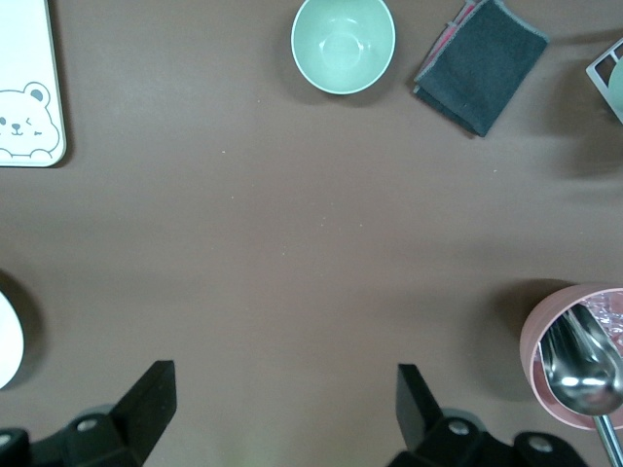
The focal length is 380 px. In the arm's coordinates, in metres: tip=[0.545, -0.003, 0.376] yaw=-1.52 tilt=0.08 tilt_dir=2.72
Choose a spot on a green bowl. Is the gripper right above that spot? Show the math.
Green bowl: at (343, 38)
Spot straight below the gripper: (313, 226)
Offset right in the picture ~ 0.040 m
Offset up in the picture ~ 0.244 m
Picture right, in the arm's axes = (cos(yaw), sin(yaw)) = (cos(-1.52), sin(-1.52)) = (0.051, -0.999)
Picture up, in the arm's axes = (-sin(yaw), cos(yaw)) = (0.999, 0.051)
Move = offset right * picture right + offset up * picture up = 0.040 * (0.051, -0.999) + 0.244 * (0.999, 0.051) = (0.246, -0.028) m
Goal = tip + move = (0.545, -0.003) + (0.246, -0.028) = (0.791, -0.031) m
Length of the move = sqrt(0.246**2 + (-0.028)**2) = 0.248 m
Lined up (within 0.02 m)? 0.248 >= 0.02, so no
